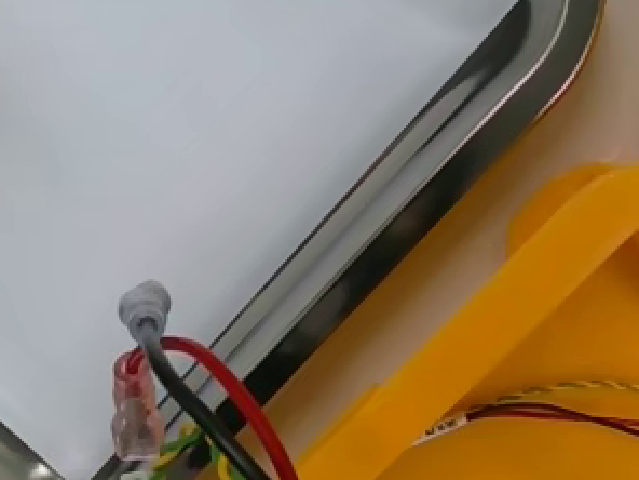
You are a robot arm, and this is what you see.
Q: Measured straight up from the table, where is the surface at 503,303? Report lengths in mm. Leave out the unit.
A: 67
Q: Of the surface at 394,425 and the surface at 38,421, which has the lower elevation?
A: surface at 38,421
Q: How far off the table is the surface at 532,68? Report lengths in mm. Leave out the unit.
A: 32
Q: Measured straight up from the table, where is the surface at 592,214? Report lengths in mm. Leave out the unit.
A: 67
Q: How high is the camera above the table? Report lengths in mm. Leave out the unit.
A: 263
